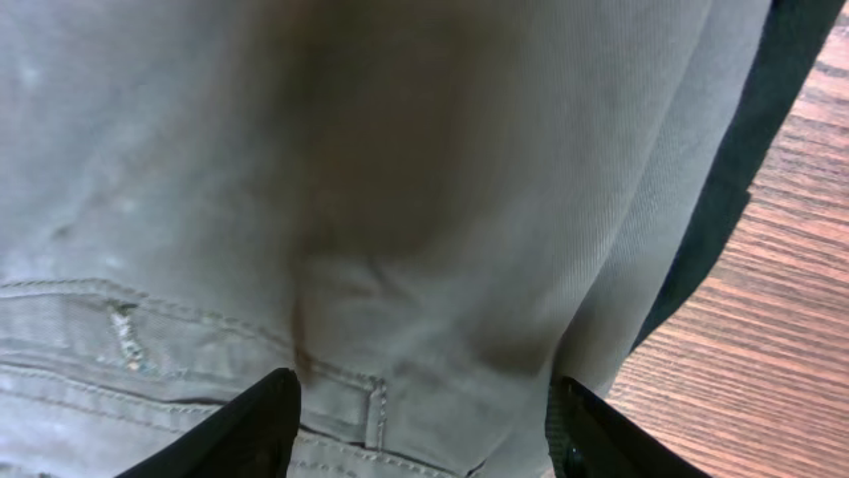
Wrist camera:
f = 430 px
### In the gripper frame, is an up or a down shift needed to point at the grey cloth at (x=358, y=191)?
up

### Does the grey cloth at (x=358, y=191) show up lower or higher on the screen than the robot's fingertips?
Higher.

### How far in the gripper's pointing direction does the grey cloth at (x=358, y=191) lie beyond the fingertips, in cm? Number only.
1.5

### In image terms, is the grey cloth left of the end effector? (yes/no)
Yes.

